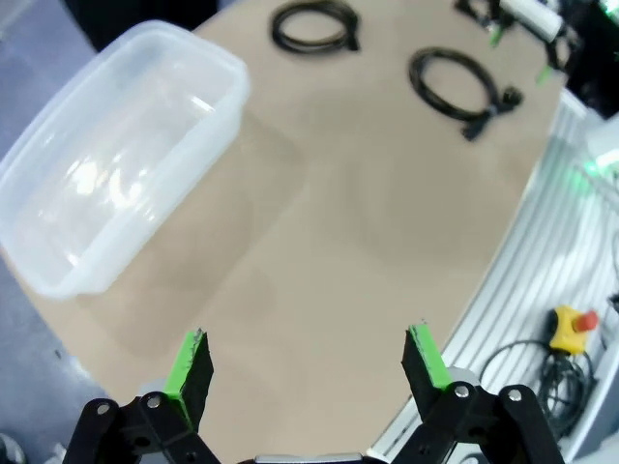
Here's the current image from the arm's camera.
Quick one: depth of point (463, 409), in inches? About 3.4in
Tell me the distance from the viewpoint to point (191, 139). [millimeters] About 331mm
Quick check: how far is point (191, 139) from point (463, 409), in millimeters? About 330mm
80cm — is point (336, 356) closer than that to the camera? Yep
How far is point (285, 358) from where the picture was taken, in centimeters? About 38.8cm
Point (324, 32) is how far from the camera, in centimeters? About 52.2cm
